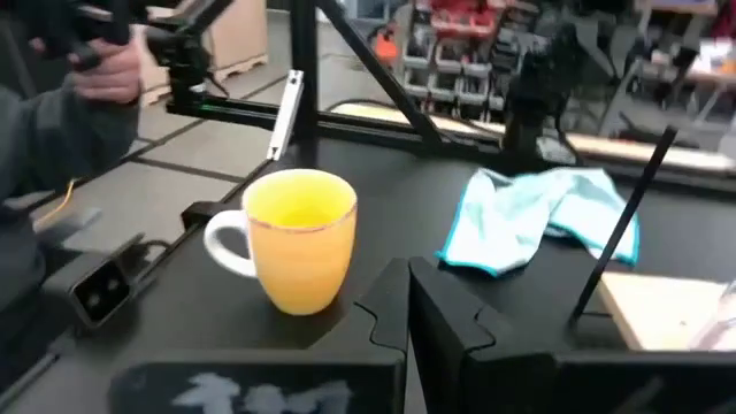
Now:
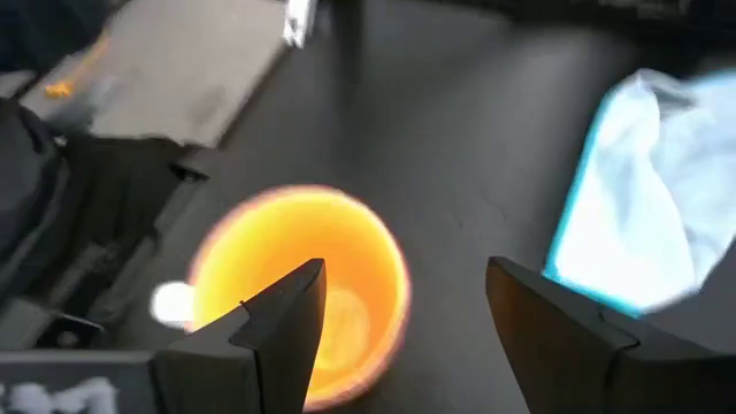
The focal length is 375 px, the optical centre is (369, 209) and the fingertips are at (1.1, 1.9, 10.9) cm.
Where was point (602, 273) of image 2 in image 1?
[473, 254]
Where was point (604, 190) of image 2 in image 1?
[471, 220]
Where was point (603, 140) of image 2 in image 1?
[466, 200]
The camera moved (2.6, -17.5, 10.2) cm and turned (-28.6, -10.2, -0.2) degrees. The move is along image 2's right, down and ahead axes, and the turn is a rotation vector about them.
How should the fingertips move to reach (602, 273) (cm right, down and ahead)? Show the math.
Match in image 1: (473, 254)
Lens distortion: small
Without the rotation = (473, 254) rotated by (28.6, 10.2, 0.2) degrees = (562, 55)
Parallax in y = 55 - 273 = -218 px
Pixels from centre = 55 - 209 = -154 px
Depth = (focal length * move down - pixels from centre * move ahead) / parallax = (375 * (-17.5) - (-154) * 10.2) / (-218) = (-6562.5 - (-1570.8)) / (-218) = -4991.7 / (-218) = 22.9 cm
Right of the camera: about 14.4 cm
Down from the camera: about 3.9 cm
From the fingertips = (right, down, depth) - fingertips = (14.4, 3.9, 22.9) - (1.1, 1.9, 10.9) = (13.3, 2.0, 12.0) cm
Between the fingers? no
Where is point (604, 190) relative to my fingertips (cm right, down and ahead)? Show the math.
Match in image 1: (471, 220)
Lens distortion: small
Without the rotation = (471, 220) rotated by (28.6, 10.2, 0.2) degrees = (567, 12)
Parallax in y = 12 - 190 = -178 px
Pixels from centre = 12 - 209 = -197 px
Depth = (focal length * move down - pixels from centre * move ahead) / parallax = (375 * (-17.5) - (-197) * 10.2) / (-178) = (-6562.5 - (-2009.4)) / (-178) = -4553.1 / (-178) = 25.6 cm
Right of the camera: about 16.2 cm
Down from the camera: about -1.3 cm
From the fingertips = (right, down, depth) - fingertips = (16.2, -1.3, 25.6) - (1.1, 1.9, 10.9) = (15.1, -3.2, 14.7) cm
Between the fingers? no
